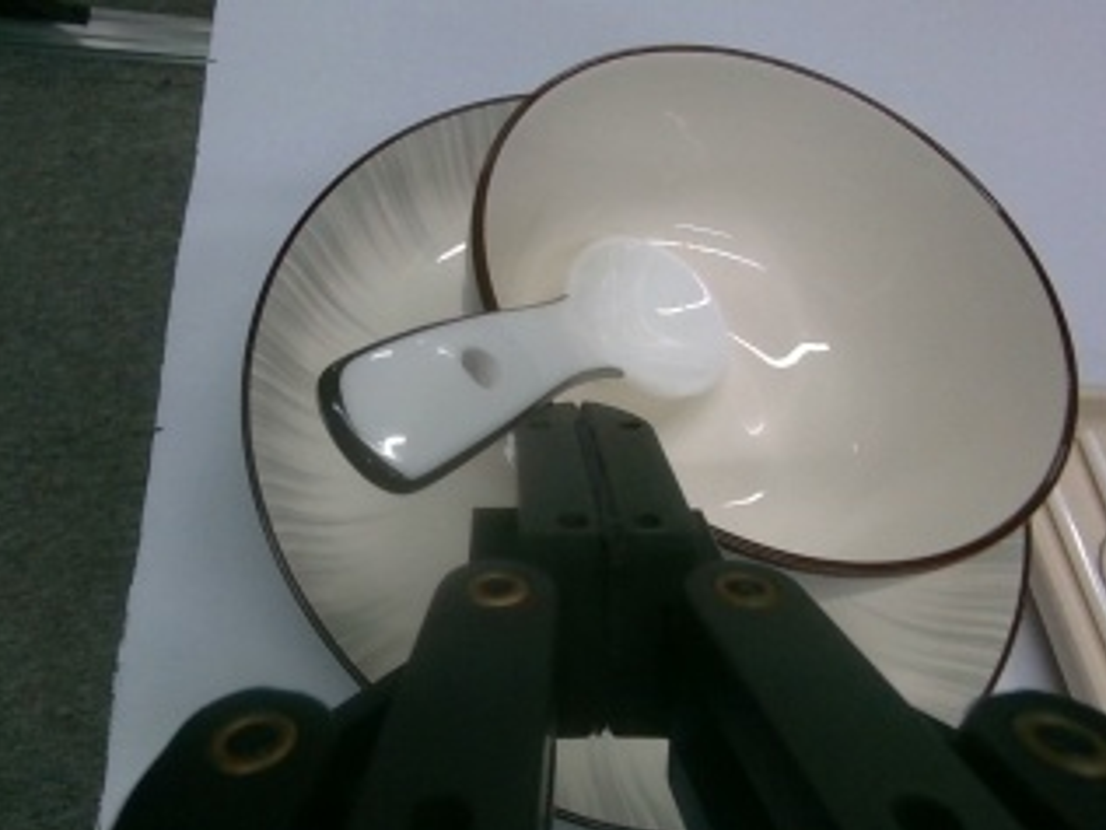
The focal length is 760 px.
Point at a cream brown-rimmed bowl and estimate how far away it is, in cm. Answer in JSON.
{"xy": [866, 453], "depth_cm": 17.4}
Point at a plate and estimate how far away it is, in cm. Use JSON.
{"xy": [365, 278], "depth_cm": 18.8}
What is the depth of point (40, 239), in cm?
98.0
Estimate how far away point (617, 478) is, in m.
0.092
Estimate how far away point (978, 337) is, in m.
0.156
